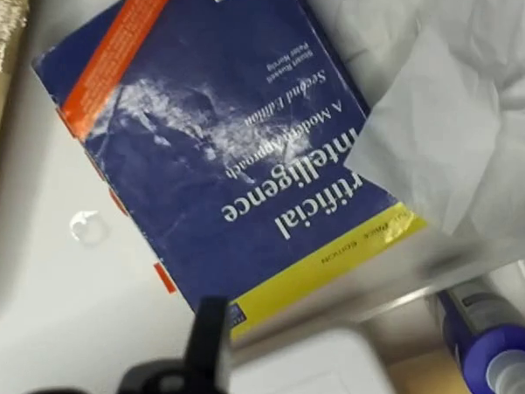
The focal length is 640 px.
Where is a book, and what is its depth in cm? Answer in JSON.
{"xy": [199, 85], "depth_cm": 43.7}
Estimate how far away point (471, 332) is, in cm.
36.5
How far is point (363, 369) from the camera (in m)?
0.37
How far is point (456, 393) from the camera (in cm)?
44.4
